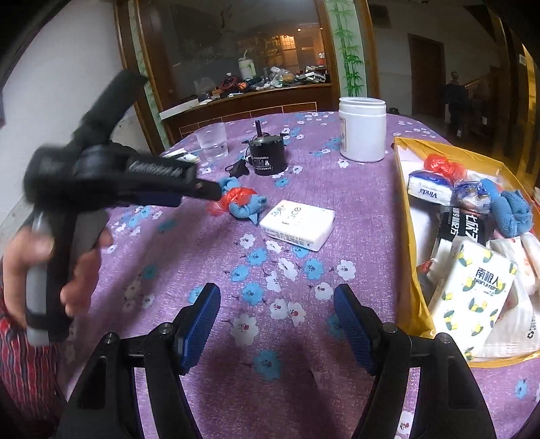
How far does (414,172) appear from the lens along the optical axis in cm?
18.9

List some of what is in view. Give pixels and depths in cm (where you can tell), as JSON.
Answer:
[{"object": "black packet", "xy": [464, 226]}, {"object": "Vinda tissue pack", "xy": [430, 187], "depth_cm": 16.8}, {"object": "cloth", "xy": [244, 204], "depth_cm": 23.1}, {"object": "lemon-print tissue pack", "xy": [473, 297]}, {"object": "red bag", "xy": [442, 165], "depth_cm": 20.4}, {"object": "yellow box", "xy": [409, 216], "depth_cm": 14.4}]

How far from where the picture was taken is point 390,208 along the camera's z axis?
0.710 feet

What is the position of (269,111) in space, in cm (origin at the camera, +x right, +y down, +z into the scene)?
(-3.6, -73.1, 110.4)

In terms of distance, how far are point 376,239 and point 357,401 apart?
149mm

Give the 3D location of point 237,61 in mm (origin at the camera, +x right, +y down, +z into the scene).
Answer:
(-264, -1186, 1060)

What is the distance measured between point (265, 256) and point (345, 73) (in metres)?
1.371

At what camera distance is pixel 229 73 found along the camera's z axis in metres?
1.116

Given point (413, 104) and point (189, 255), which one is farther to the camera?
point (413, 104)

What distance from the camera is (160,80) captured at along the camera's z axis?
1.063 meters

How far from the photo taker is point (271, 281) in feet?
0.585

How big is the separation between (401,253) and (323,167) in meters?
0.187

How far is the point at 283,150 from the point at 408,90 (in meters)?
4.802

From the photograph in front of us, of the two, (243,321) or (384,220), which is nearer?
(243,321)

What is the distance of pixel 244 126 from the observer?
2.005 ft

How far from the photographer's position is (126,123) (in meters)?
1.268

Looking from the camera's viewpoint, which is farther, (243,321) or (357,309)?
(243,321)

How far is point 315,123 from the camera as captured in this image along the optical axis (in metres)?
0.524
